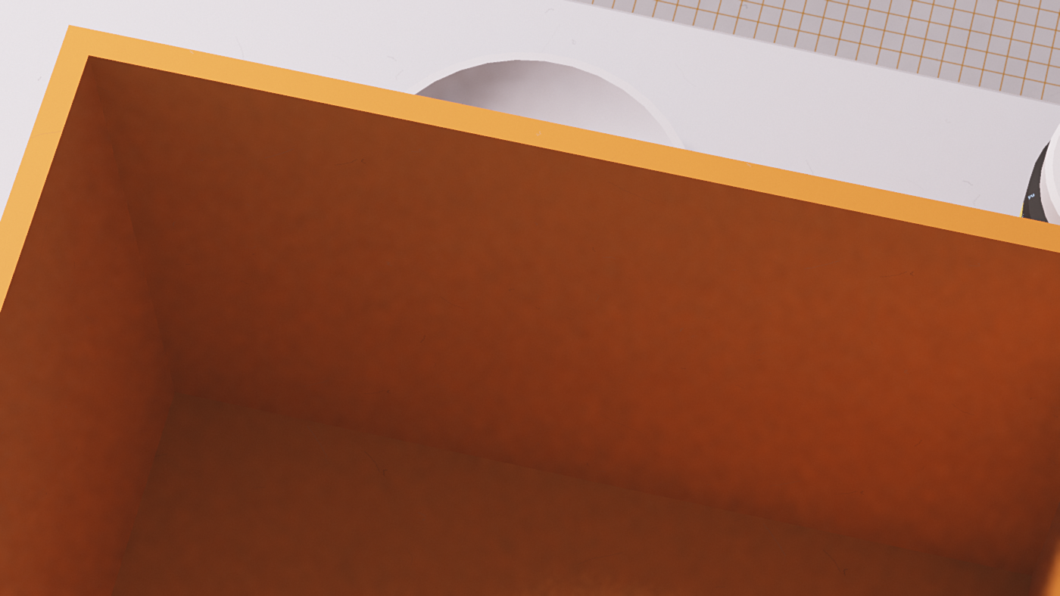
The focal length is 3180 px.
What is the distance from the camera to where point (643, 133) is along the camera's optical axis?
1.058 metres

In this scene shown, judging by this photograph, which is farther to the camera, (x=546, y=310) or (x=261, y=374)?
(x=261, y=374)

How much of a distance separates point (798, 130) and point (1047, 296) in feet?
0.840

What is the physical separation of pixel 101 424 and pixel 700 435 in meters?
0.183

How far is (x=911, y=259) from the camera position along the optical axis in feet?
2.764

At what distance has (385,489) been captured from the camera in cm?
102.7

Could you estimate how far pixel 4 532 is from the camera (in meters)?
0.864

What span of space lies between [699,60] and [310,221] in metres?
0.237

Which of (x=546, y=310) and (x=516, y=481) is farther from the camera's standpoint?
(x=516, y=481)

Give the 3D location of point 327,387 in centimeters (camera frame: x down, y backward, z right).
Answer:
(2.9, -101.0, -6.4)

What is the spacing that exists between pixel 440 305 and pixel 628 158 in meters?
0.122

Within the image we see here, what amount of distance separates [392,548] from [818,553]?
5.37 inches

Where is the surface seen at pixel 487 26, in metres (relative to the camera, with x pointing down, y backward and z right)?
(-0.095, -1.107, -0.015)

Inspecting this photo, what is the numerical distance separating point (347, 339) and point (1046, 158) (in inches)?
8.65

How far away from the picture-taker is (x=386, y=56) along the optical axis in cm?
110.2

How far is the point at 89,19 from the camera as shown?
1.110 m

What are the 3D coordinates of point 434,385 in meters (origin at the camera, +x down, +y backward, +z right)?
(0.027, -0.989, -0.030)

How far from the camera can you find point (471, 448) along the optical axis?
1.026m

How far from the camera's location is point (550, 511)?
3.356 ft

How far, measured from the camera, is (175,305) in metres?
0.980
